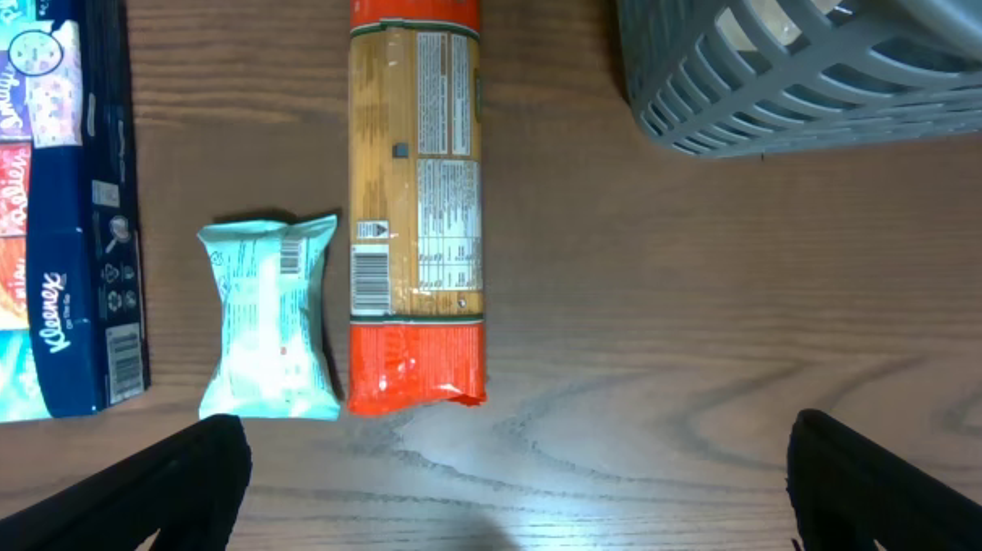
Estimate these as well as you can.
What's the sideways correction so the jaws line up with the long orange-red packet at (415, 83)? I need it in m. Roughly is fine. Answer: 0.05 metres to the left, more or less.
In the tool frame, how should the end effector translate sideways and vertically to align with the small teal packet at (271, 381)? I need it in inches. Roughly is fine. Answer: It's 5 inches to the left and 5 inches down.
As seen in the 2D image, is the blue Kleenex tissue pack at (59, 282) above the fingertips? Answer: Yes.
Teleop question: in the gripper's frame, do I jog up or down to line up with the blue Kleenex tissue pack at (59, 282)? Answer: Move down.
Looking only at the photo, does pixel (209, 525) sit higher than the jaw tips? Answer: No.
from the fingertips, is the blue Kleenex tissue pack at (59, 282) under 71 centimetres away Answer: Yes
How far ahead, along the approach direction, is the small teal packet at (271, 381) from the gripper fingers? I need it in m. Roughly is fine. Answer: Estimated 0.18 metres.
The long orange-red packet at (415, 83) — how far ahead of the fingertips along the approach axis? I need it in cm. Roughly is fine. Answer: Looks like 26 centimetres.
